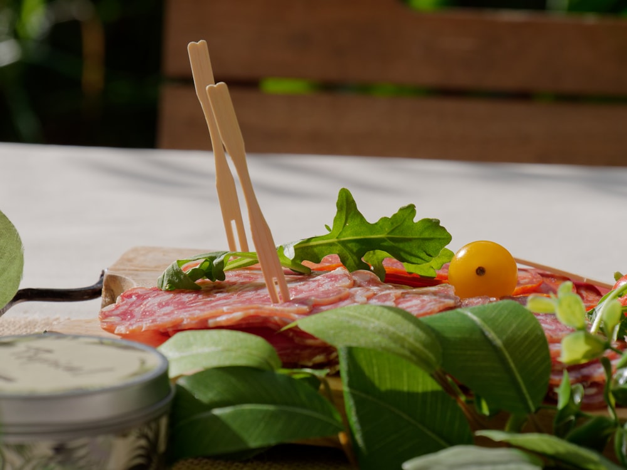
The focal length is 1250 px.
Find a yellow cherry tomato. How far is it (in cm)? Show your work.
Position in the image: (483, 271)
Edges: (448, 269), (517, 271)
Size in the image = sqrt((517 - 448)^2 + (271 - 269)^2) = 69 px
Physical size: about 2.6 cm
Depth = focal length * physical size / size in the image = 1250 * 2.6 / 69 = 47.1 cm
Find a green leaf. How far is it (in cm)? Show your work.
Position in the image: (337, 241)
Edges: (162, 274), (447, 234)
Size in the image = sqrt((447 - 162)^2 + (274 - 234)^2) = 288 px
Physical size: about 10.7 cm
Depth = focal length * physical size / size in the image = 1250 * 10.7 / 288 = 46.4 cm
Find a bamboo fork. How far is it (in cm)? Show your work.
Position in the image: (251, 201)
Edges: (216, 84), (283, 301)
Size in the image = sqrt((283 - 216)^2 + (301 - 84)^2) = 227 px
Physical size: about 7.5 cm
Depth = focal length * physical size / size in the image = 1250 * 7.5 / 227 = 41.3 cm
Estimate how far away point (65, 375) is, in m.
0.323
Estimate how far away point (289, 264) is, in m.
0.465
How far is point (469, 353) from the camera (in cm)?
34.9
